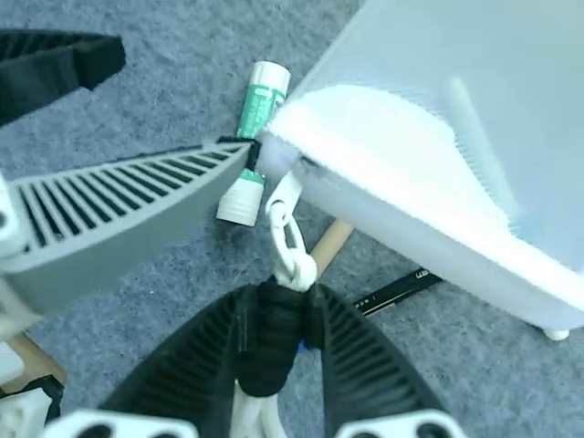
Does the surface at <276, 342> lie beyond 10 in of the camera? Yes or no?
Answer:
No
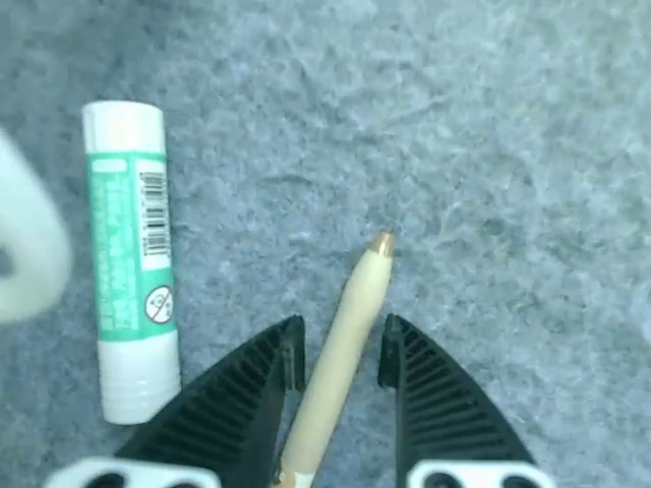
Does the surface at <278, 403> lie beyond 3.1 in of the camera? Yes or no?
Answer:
Yes
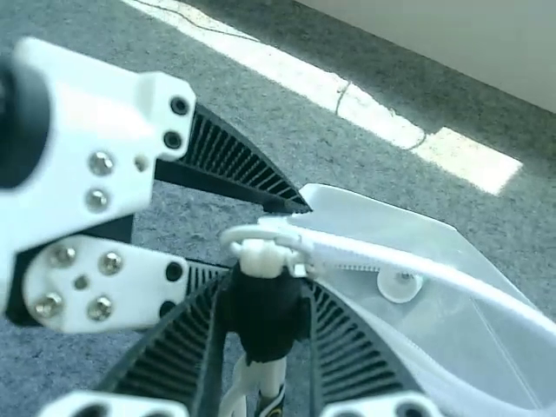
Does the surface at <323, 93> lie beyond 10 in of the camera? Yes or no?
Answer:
Yes
